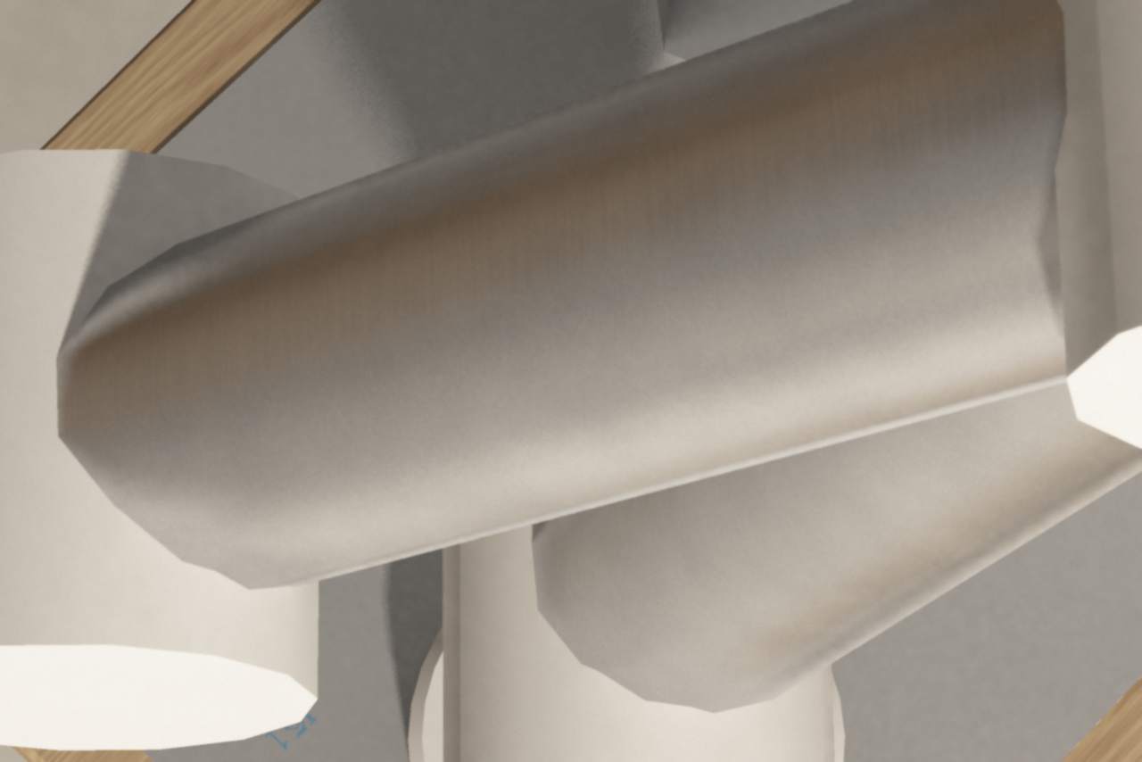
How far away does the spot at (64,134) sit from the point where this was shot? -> 42.6 inches.
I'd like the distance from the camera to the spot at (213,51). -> 42.9 inches.
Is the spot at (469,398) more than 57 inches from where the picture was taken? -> No.
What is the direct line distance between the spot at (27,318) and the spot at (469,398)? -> 4.4 inches.
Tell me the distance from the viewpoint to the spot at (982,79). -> 21.7 inches.
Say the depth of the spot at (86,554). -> 26.5 inches.
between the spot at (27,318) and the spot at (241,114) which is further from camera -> The spot at (241,114).
